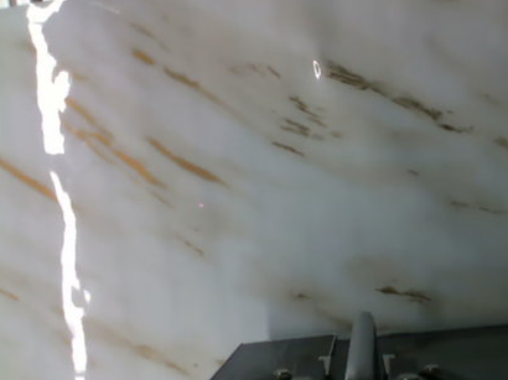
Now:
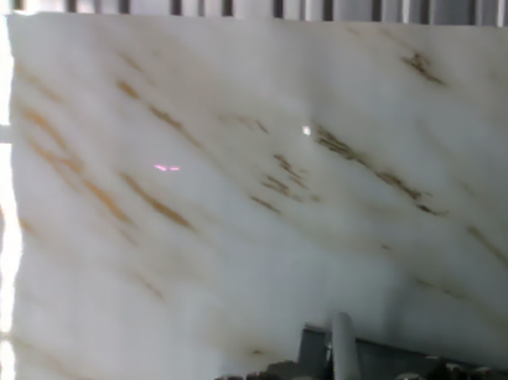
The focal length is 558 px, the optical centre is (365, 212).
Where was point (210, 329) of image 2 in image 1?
[253, 280]
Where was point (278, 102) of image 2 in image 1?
[284, 45]
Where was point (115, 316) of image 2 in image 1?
[162, 278]
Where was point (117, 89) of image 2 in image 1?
[132, 59]
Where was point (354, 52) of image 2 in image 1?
out of view
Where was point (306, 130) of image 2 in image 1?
[317, 68]
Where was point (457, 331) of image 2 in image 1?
[502, 248]
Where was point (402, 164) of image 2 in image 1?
[416, 85]
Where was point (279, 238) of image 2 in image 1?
[306, 179]
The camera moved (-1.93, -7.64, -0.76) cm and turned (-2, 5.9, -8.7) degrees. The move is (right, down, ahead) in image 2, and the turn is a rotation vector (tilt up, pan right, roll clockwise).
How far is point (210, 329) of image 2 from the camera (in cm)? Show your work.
Same point in image 1: (253, 280)
Lens distortion: small
Corrected for the turn = (253, 280) rotated by (2, -5.9, 8.7) degrees = (185, 239)
Parallax in y = 239 - 329 = -90 px
Pixels from centre = 239 - 212 = 27 px
Depth = (focal length * move down - pixels from centre * move ahead) / parallax = (558 * (-7.64) - 27 * (-0.76)) / (-90) = (-4263.12 - (-20.52)) / (-90) = -4242.6 / (-90) = 47.1 cm
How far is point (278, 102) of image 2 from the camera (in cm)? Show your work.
Same point in image 1: (284, 45)
Lens distortion: small
Corrected for the turn = (284, 45) rotated by (2, -5.9, 8.7) degrees = (252, 5)
Parallax in y = 5 - 102 = -97 px
Pixels from centre = 5 - 212 = -207 px
Depth = (focal length * move down - pixels from centre * move ahead) / parallax = (558 * (-7.64) - (-207) * (-0.76)) / (-97) = (-4263.12 - 157.32) / (-97) = -4420.44 / (-97) = 45.6 cm
